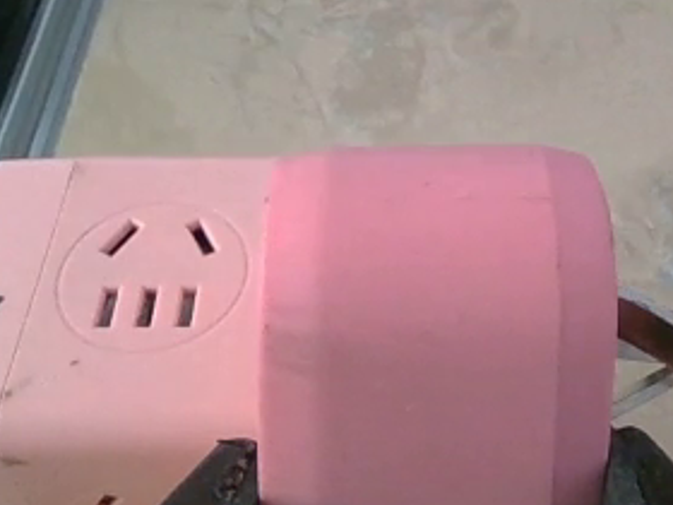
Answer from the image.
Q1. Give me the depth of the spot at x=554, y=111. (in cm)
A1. Roughly 34.7 centimeters

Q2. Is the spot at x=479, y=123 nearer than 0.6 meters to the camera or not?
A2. Yes

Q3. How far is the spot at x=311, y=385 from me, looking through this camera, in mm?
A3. Roughly 80 millimeters

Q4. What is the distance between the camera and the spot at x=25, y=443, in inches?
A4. Roughly 5.7 inches

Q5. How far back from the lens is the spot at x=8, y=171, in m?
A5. Roughly 0.175 meters

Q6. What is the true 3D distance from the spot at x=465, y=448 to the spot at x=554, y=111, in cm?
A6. Roughly 28.5 centimeters

